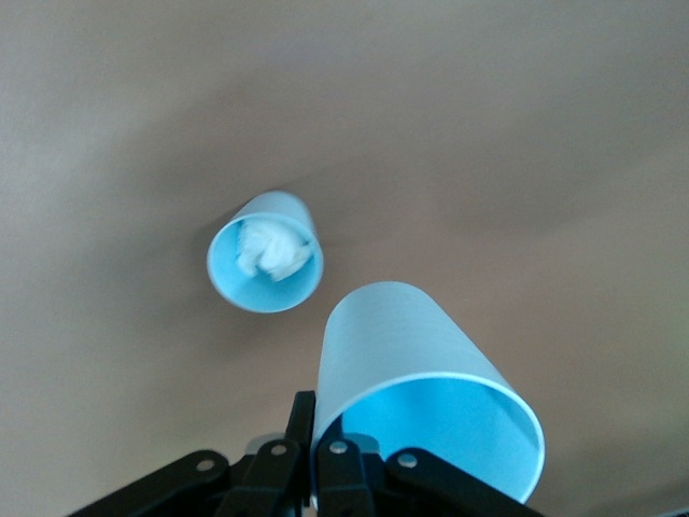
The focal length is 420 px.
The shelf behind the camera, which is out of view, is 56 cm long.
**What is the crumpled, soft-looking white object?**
A wad of tissue or cloth

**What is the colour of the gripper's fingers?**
The gripper's fingers are black.

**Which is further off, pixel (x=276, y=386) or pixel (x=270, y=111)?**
pixel (x=276, y=386)

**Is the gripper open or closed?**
Closed on the rim of a cup

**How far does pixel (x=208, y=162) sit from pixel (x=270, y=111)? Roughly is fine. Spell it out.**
sixty-four millimetres

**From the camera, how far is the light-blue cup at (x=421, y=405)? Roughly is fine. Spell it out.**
one hundred ninety millimetres

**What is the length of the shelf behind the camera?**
56 cm

